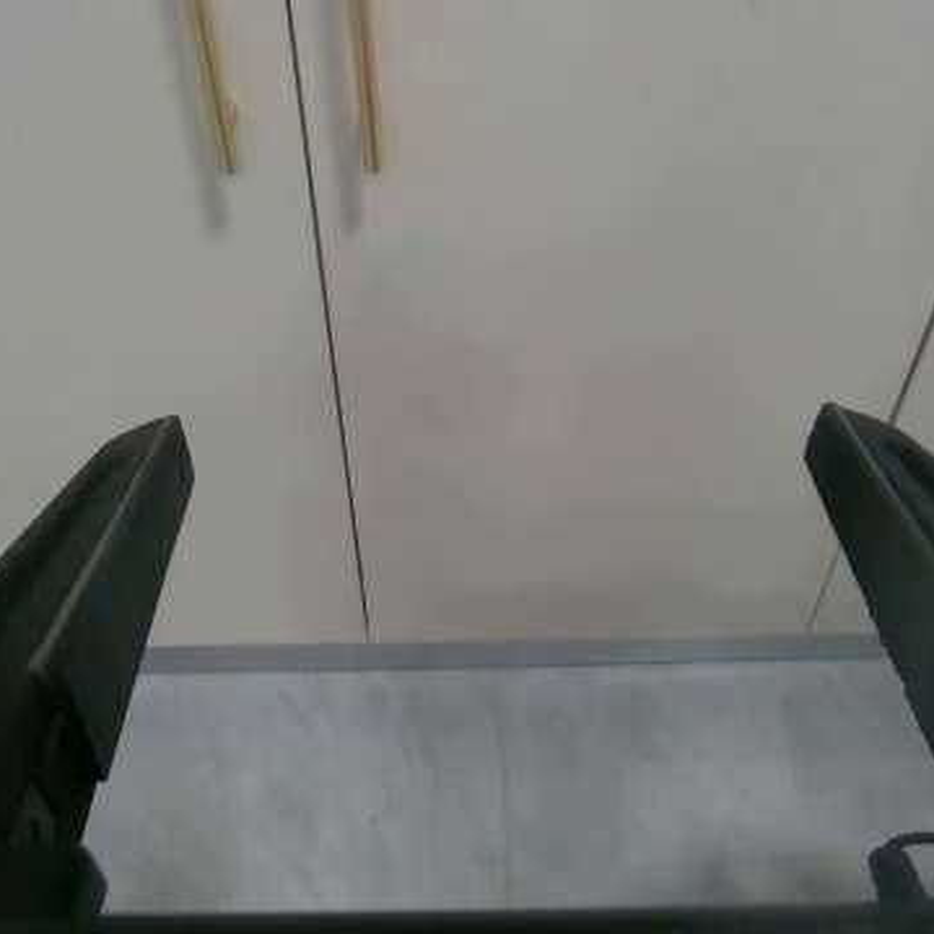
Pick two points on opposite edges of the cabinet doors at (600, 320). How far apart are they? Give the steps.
Actual size ≈ 38.7 cm
Opposite edges: (338, 320), (922, 320)
Apparent size = 922 - 338 = 584 px
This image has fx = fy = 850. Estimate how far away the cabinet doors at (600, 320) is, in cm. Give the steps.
Depth = focal length × actual size / apparent size = 850 × 38.7 / 584 = 56.3 cm
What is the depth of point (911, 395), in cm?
60.0
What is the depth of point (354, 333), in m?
0.55
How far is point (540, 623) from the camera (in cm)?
75.1
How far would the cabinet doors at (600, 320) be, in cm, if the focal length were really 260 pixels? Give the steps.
Depth = focal length × actual size / apparent size = 260 × 38.7 / 584 = 17.2 cm
